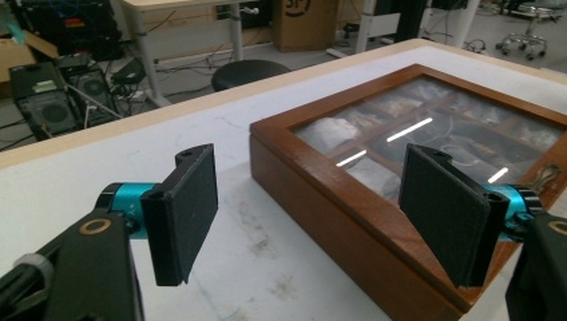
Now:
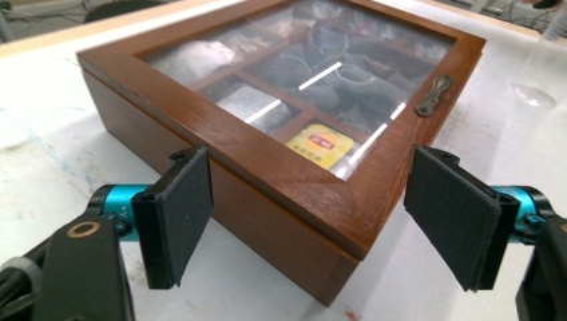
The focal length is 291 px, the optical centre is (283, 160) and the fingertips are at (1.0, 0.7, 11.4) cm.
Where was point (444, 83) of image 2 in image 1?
[550, 174]
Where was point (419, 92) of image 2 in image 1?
[523, 179]
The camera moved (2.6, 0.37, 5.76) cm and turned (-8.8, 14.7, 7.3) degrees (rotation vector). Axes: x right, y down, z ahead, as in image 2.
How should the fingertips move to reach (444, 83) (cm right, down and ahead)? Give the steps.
Same point in image 1: (550, 174)
Lens distortion: small
Corrected for the turn = (550, 174) rotated by (8.8, -14.7, -7.3) degrees = (436, 106)
Shift in y = 106 − 83 = 23 px
Pixels from centre = 106 − 160 = -54 px
Depth = (focal length × move down − pixels from centre × move ahead) ÷ shift = (291 × 0.37 − (-54) × 5.76) ÷ 23 = (107.67 − (-311.04)) ÷ 23 = 418.71 ÷ 23 = 18.2 cm
Right of the camera = (x − centre x) × depth ÷ focal length = (444 − 283) × 18.2 ÷ 291 = 10.1 cm
Down from the camera = (y − centre y) × depth ÷ focal length = (83 − 160) × 18.2 ÷ 291 = -4.8 cm
From the fingertips = (right, down, depth) − fingertips = (10.1, -4.8, 18.2) − (1.0, 0.7, 11.4) = (9.1, -5.5, 6.8) cm
Between the fingers? no
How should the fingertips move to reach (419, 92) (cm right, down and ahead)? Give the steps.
Same point in image 1: (523, 179)
Lens distortion: small
Corrected for the turn = (523, 179) rotated by (8.8, -14.7, -7.3) degrees = (417, 113)
Shift in y = 113 − 92 = 21 px
Pixels from centre = 113 − 160 = -47 px
Depth = (focal length × move down − pixels from centre × move ahead) ÷ shift = (291 × 0.37 − (-47) × 5.76) ÷ 21 = (107.67 − (-270.72)) ÷ 21 = 378.39 ÷ 21 = 18.0 cm
Right of the camera = (x − centre x) × depth ÷ focal length = (419 − 283) × 18.0 ÷ 291 = 8.4 cm
Down from the camera = (y − centre y) × depth ÷ focal length = (92 − 160) × 18.0 ÷ 291 = -4.2 cm
From the fingertips = (right, down, depth) − fingertips = (8.4, -4.2, 18.0) − (1.0, 0.7, 11.4) = (7.4, -4.9, 6.6) cm
Between the fingers? no
